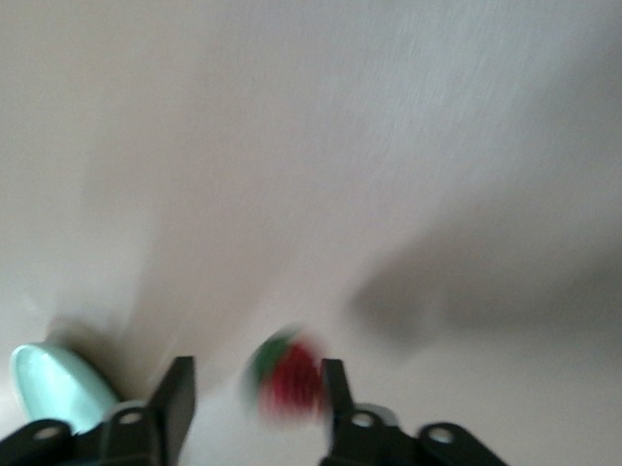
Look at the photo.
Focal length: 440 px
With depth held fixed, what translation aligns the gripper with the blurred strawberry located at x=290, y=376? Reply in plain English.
Jog 0.011 m to the right and 0.004 m up.
